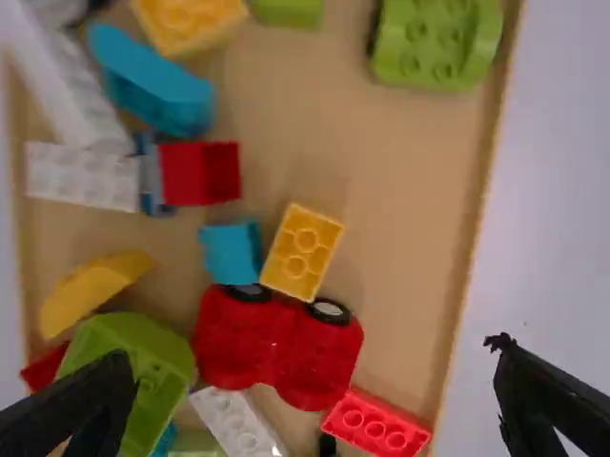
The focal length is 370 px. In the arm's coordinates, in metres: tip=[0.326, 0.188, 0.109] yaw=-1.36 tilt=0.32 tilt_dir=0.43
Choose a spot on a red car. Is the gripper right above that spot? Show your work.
Red car: pixel (278, 348)
Where the gripper would land: (328, 266)
Error right in the picture ≈ -0.029 m
Error up in the picture ≈ -0.049 m
Picture right, in the arm's axes = (cos(yaw), sin(yaw)) = (cos(-1.36), sin(-1.36)) = (0.209, -0.978)
Picture up, in the arm's axes = (-sin(yaw), cos(yaw)) = (0.978, 0.209)
Move = error right × picture right + error up × picture up = -0.029 × (0.209, -0.978) + (-0.049) × (0.978, 0.209) = (-0.054, 0.018) m
Target = tip + move = (0.326, 0.188) + (-0.054, 0.018) = (0.272, 0.206) m
Distance to move = √((-0.054)² + 0.018²) = 0.057 m
Lined up (within 0.02 m)? 0.057 ≥ 0.02, so no
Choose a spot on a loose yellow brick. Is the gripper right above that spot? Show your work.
Loose yellow brick: pixel (302, 253)
Where the gripper would land: (328, 266)
Error right in the picture ≈ -0.015 m
Error up in the picture ≈ 0.007 m
Picture right, in the arm's axes = (cos(yaw), sin(yaw)) = (cos(-1.36), sin(-1.36)) = (0.209, -0.978)
Picture up, in the arm's axes = (-sin(yaw), cos(yaw)) = (0.978, 0.209)
Move = error right × picture right + error up × picture up = -0.015 × (0.209, -0.978) + 0.007 × (0.978, 0.209) = (0.004, 0.016) m
Target = tip + move = (0.326, 0.188) + (0.004, 0.016) = (0.330, 0.204) m
Distance to move = √(0.004² + 0.016²) = 0.016 m
Lined up (within 0.02 m)? 0.016 < 0.02, so yes
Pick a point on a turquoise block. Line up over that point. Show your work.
Turquoise block: pixel (232, 253)
Where the gripper would land: (328, 266)
Error right in the picture ≈ -0.052 m
Error up in the picture ≈ 0.008 m
Picture right, in the arm's axes = (cos(yaw), sin(yaw)) = (cos(-1.36), sin(-1.36)) = (0.209, -0.978)
Picture up, in the arm's axes = (-sin(yaw), cos(yaw)) = (0.978, 0.209)
Move = error right × picture right + error up × picture up = -0.052 × (0.209, -0.978) + 0.008 × (0.978, 0.209) = (-0.003, 0.053) m
Target = tip + move = (0.326, 0.188) + (-0.003, 0.053) = (0.323, 0.241) m
Distance to move = √((-0.003)² + 0.053²) = 0.053 m
Lined up before the move (within 0.02 m)? 0.053 ≥ 0.02, so no
